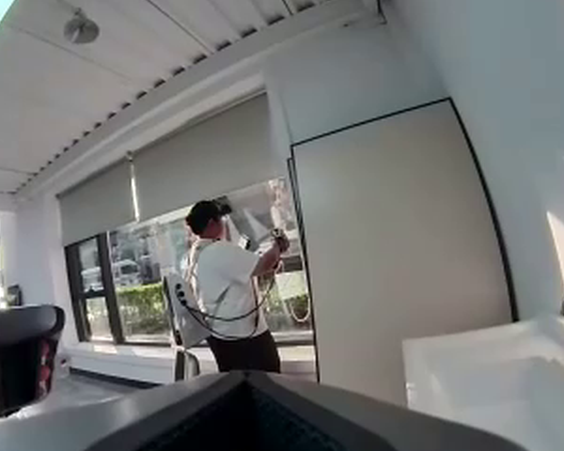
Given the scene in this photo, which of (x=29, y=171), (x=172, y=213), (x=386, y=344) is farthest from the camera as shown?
(x=29, y=171)

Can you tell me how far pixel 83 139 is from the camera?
2.891m

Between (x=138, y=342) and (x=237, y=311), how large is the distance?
2.314 metres

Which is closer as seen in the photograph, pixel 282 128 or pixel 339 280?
pixel 339 280

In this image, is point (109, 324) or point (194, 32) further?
point (109, 324)

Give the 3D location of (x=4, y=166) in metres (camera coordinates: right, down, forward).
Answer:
(-3.759, -0.853, 2.792)

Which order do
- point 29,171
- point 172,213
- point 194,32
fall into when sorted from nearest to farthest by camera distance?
point 194,32, point 172,213, point 29,171

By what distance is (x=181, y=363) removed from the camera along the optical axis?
5.131 feet

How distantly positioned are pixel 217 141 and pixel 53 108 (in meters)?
1.733

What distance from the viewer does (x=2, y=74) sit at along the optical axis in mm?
1494

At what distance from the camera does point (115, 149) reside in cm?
285.1

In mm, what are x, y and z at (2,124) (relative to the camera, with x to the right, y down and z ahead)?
(-2862, -1088, 2046)

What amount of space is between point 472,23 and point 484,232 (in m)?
0.858

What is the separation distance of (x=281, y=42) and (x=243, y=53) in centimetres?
33.3

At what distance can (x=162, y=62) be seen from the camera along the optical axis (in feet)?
7.130

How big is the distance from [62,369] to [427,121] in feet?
16.155

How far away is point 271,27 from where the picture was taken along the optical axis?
2.079m

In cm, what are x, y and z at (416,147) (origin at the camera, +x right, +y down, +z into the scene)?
(69.1, -39.7, 138.0)

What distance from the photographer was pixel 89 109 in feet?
8.027

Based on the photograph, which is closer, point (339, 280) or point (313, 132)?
point (339, 280)

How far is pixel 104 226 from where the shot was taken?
314.7cm

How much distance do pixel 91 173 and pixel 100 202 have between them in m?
0.437

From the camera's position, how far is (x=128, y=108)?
102.69 inches
